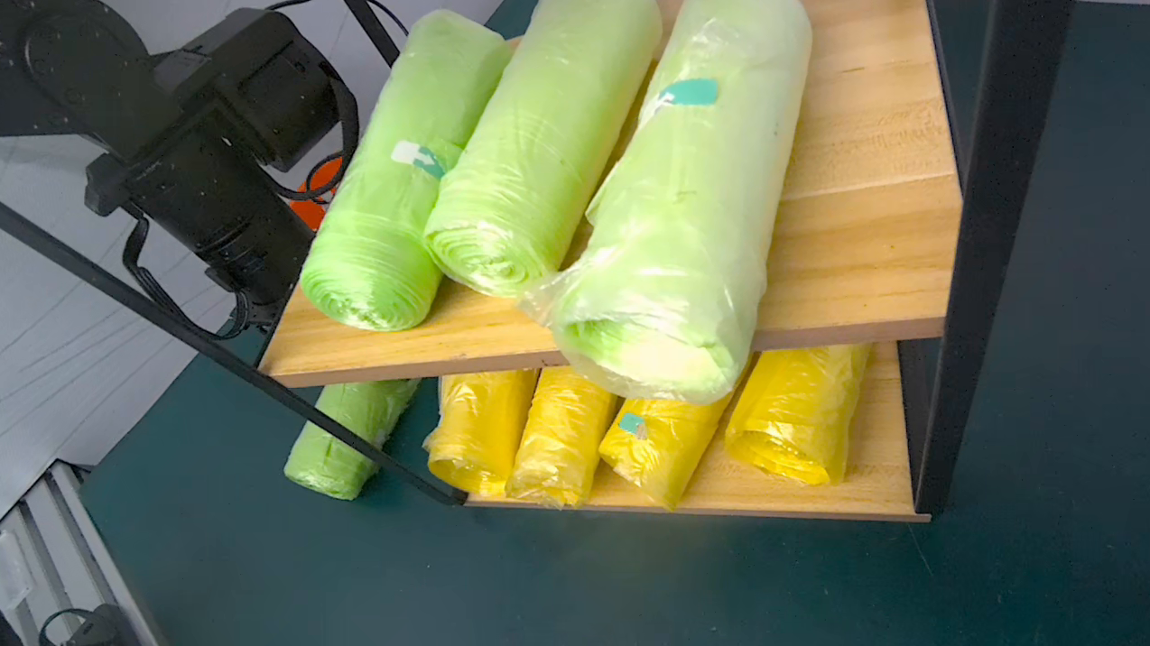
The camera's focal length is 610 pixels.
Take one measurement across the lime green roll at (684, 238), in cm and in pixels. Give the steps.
Physical size ≈ 15.2 cm
Endpoints: (606, 388), (805, 10)
Size in pixels = √((805 − 606)² + (388 − 10)²) = 427 px
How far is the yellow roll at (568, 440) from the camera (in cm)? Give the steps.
Physical size ≈ 4.4 cm
Endpoints: (525, 428), (597, 449)
Size in pixels = √((597 − 525)² + (449 − 428)²) = 75 px
Depth = focal length × physical size / size in pixels = 610 × 4.4 / 75 = 35.8 cm
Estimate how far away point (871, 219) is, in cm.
20.0
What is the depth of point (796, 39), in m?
0.22
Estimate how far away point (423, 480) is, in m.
0.40
